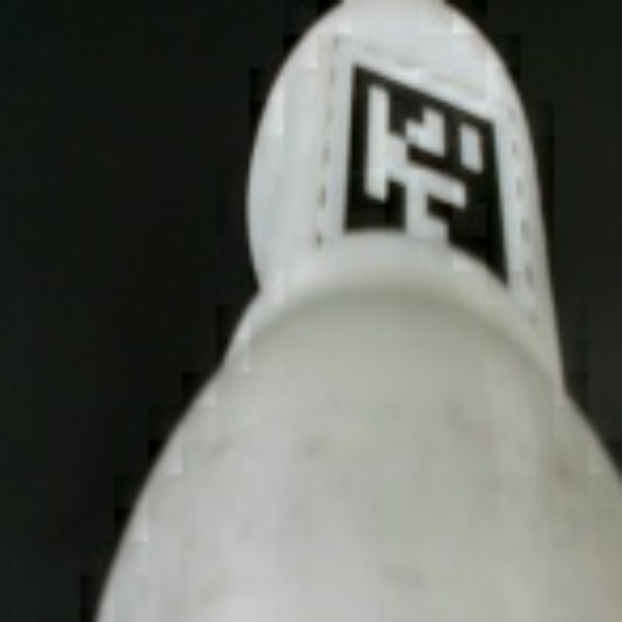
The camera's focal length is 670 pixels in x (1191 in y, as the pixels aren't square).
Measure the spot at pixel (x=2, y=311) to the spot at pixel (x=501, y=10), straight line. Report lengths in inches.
About 6.7 inches.
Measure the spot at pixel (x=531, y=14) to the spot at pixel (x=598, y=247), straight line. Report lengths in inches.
About 2.1 inches.
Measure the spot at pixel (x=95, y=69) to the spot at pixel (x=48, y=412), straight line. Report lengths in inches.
About 2.5 inches.
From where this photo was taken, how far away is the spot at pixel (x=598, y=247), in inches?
8.5 inches or so.
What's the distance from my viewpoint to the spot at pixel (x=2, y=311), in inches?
Somewhere near 7.4 inches.
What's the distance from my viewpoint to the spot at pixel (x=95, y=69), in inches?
8.3 inches from the camera.
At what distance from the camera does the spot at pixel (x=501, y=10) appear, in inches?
Looks like 9.2 inches.
